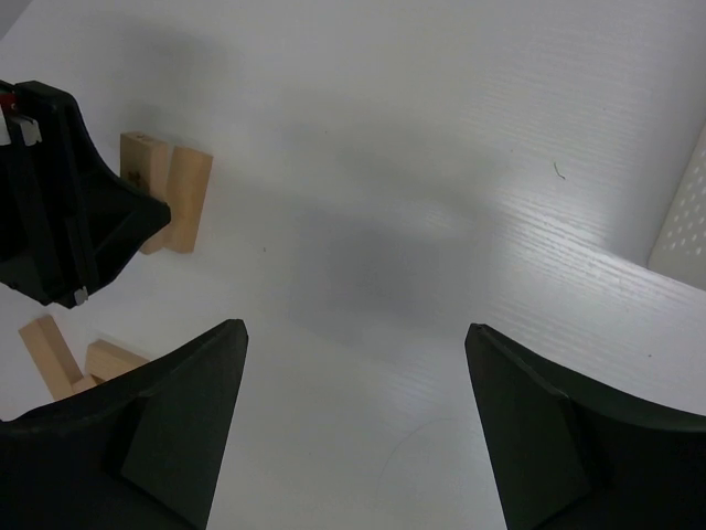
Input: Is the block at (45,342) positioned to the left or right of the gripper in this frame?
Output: left
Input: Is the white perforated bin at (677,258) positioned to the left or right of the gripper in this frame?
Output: right
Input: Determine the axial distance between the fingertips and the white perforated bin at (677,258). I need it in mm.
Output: 68 mm
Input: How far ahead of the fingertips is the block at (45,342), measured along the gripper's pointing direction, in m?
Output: 0.114 m
